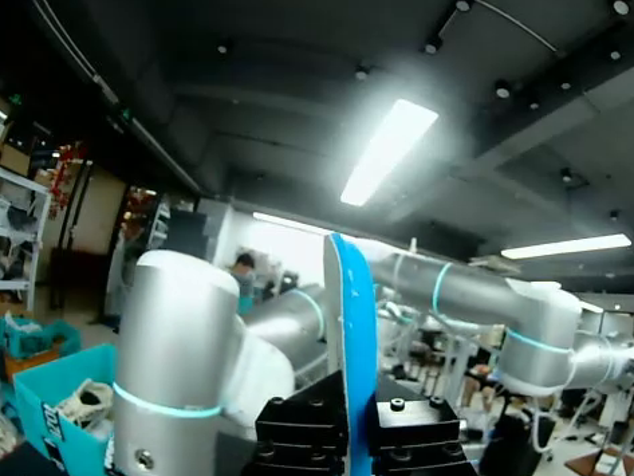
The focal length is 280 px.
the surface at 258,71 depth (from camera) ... 2.39 meters
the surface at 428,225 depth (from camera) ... 4.58 meters
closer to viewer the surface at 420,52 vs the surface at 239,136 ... The surface at 420,52
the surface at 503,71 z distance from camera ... 1.48 meters
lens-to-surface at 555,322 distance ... 0.31 meters
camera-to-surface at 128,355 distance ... 0.16 meters
